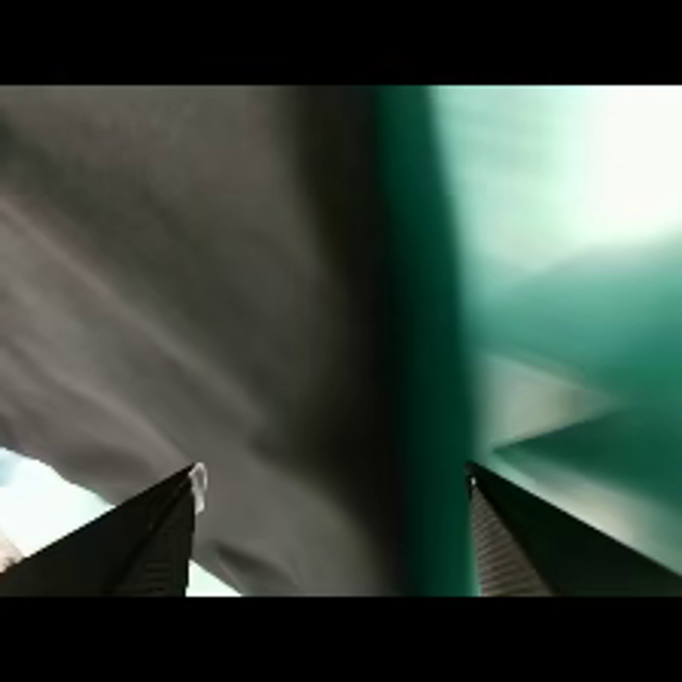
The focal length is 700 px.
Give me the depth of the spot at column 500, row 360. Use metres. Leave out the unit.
0.136
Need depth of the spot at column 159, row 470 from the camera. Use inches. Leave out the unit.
11.0
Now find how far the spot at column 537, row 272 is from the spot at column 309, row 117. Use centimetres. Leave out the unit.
5.4
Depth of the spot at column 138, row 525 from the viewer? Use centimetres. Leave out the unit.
12.9
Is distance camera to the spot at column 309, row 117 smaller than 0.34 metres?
yes
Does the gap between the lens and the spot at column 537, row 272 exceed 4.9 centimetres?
yes
